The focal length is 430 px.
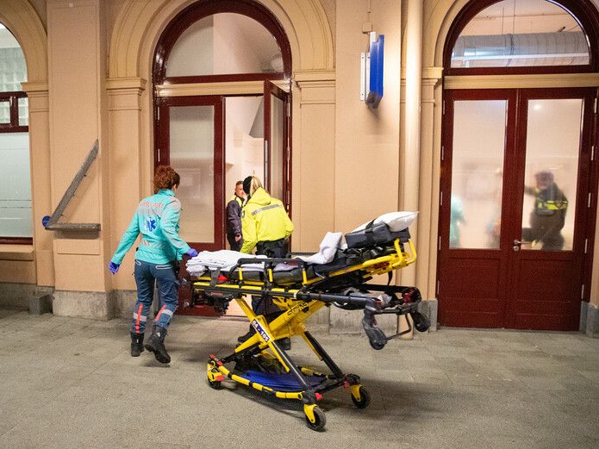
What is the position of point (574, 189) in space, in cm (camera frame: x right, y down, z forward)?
(346, -44, 542)

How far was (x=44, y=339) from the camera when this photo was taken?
502 centimetres

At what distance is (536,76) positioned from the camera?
5322 mm

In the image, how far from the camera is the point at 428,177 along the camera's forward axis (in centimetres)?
533

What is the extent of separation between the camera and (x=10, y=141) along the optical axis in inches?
260

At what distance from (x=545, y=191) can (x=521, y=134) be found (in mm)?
787

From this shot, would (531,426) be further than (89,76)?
No

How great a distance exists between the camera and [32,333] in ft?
17.1

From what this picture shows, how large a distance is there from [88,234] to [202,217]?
1.50m

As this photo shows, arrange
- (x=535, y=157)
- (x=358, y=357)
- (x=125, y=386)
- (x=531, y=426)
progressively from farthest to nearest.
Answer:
(x=535, y=157) → (x=358, y=357) → (x=125, y=386) → (x=531, y=426)

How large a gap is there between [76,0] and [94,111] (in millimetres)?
1442

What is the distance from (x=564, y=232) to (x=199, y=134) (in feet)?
16.2

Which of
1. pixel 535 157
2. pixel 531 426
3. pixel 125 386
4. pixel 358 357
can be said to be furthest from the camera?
pixel 535 157

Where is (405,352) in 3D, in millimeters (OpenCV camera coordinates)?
(1145, 1386, 4669)

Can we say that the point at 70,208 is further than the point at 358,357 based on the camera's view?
Yes

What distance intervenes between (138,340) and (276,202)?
1.99 m

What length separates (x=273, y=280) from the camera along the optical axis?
10.5ft

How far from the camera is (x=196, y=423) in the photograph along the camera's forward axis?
10.4 ft

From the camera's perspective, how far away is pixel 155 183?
14.4ft

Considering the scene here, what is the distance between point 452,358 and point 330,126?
9.74 feet

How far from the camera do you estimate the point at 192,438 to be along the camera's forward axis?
297cm

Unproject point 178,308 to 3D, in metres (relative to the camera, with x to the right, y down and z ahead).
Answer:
(-1.68, 1.16, 6.07)

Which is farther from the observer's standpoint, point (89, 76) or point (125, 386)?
point (89, 76)
